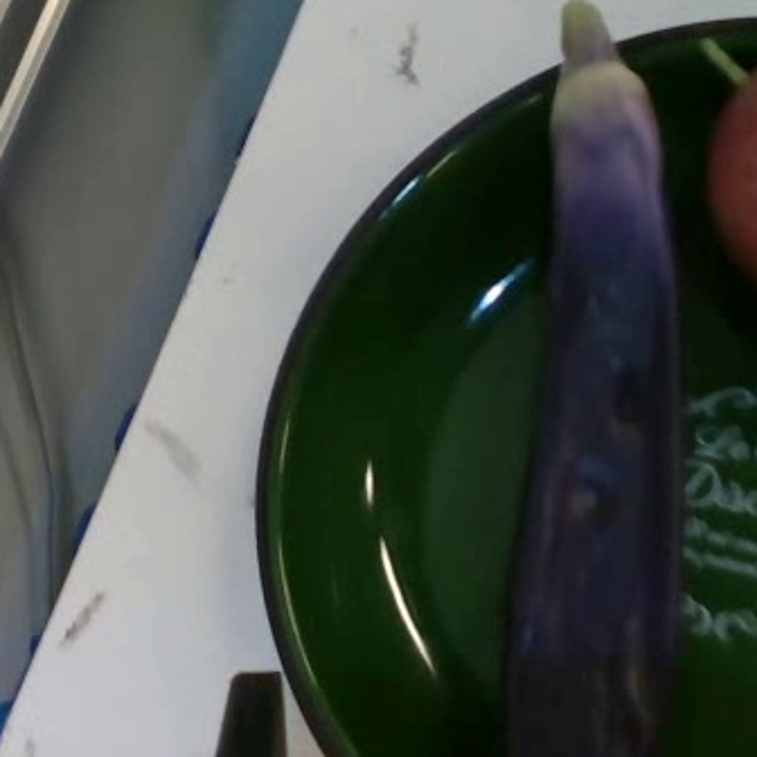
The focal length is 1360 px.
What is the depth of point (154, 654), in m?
0.381
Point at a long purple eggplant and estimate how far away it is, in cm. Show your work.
Position in the image: (598, 575)
Edges: (538, 436), (679, 448)
Span in pixels = √((679 - 538)² + (448 - 436)²) = 142 px
Physical span ≈ 3.1 cm
Depth = focal length × physical span / span in pixels = 1360 × 3.1 / 142 = 29.7 cm
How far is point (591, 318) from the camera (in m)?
0.311
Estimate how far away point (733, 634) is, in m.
0.331
